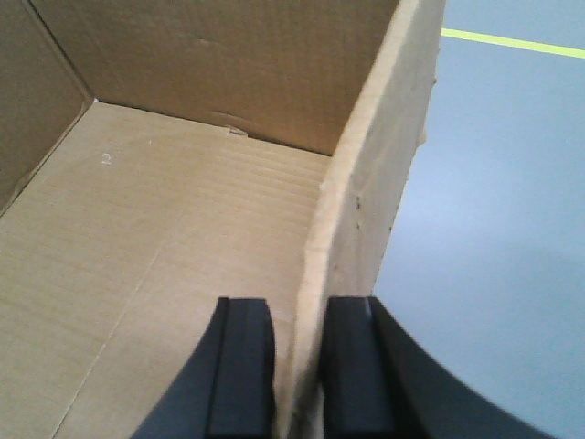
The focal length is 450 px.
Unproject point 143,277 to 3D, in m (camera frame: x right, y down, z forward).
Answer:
(-0.102, 0.051, 0.312)

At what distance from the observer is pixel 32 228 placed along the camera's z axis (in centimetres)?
34.4

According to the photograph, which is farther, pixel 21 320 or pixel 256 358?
pixel 21 320

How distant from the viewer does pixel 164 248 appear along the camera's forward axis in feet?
1.057

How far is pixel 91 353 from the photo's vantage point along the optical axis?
287 millimetres

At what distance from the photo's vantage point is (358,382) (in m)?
0.084

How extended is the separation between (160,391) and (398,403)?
227 millimetres

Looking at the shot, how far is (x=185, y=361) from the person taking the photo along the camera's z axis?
27.6cm

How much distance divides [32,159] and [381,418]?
37.5cm

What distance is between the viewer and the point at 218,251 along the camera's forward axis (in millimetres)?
316

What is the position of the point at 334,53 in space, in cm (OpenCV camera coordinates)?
(2.5, -8.7, 26.2)

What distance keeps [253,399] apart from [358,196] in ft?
0.194

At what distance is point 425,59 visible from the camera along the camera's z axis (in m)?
0.183

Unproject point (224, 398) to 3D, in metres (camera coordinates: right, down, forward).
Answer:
(-0.011, 0.032, 0.074)

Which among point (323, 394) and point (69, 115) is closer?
point (323, 394)

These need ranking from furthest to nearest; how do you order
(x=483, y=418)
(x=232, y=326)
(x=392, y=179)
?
(x=392, y=179) > (x=232, y=326) > (x=483, y=418)

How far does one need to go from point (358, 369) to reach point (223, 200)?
262mm

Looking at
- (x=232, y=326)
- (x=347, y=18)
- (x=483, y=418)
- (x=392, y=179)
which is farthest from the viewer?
(x=347, y=18)

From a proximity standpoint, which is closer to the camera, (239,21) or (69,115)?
(239,21)

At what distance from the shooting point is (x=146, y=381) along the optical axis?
273mm

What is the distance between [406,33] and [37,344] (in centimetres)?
29.1

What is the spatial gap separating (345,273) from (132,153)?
0.298 metres

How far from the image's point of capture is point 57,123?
14.84 inches
